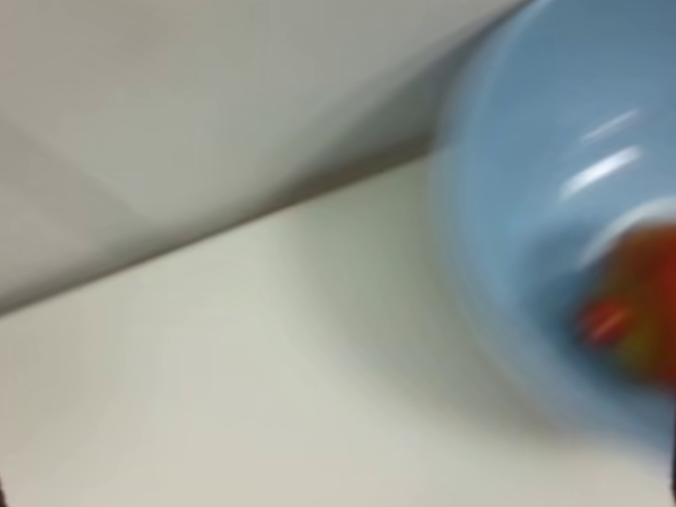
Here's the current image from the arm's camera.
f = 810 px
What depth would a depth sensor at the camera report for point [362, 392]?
Estimated at 12.5 in.
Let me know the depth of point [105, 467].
About 12.3 in from the camera.
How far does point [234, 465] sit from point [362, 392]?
Around 2.2 in, point to point.
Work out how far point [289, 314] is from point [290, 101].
Best guess: 3.4 in.
